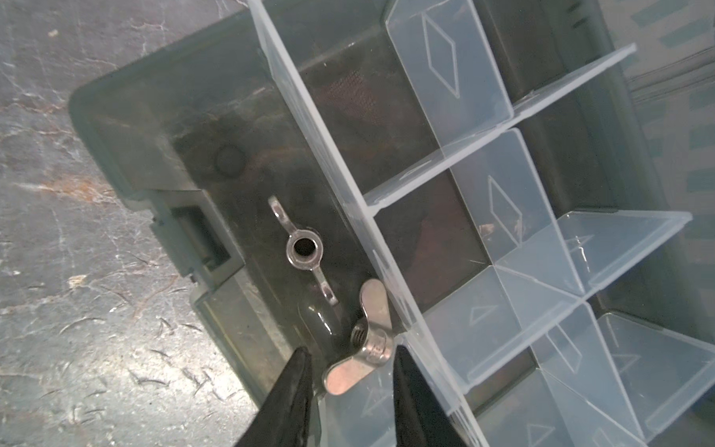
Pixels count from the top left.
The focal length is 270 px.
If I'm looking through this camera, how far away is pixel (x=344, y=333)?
approximately 148mm

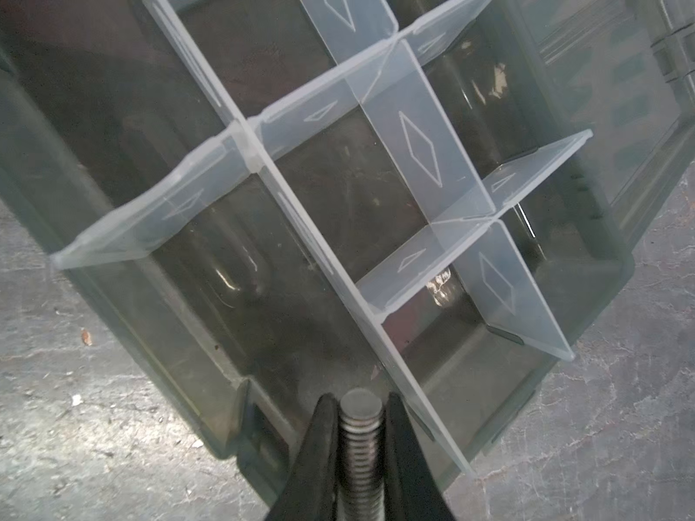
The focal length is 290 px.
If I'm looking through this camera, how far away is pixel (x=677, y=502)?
approximately 233mm

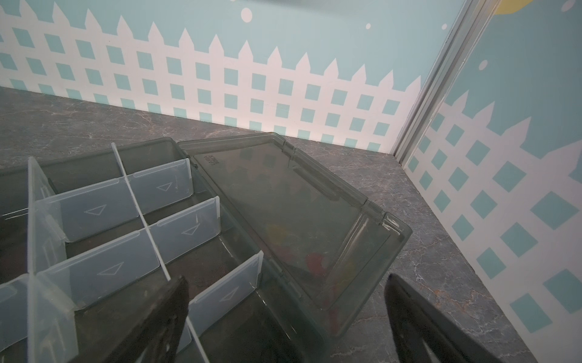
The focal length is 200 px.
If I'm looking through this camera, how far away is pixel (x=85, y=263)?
approximately 144mm

